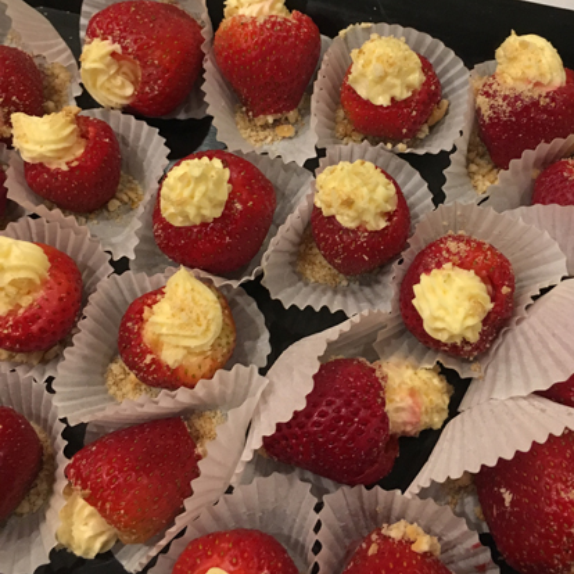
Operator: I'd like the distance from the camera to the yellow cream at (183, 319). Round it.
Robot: 28 cm
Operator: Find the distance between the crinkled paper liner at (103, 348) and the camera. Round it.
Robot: 31 cm
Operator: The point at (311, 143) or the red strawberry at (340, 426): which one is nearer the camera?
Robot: The red strawberry at (340, 426)
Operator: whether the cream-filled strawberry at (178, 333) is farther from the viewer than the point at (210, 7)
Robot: No
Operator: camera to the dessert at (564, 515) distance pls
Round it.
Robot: 27 cm
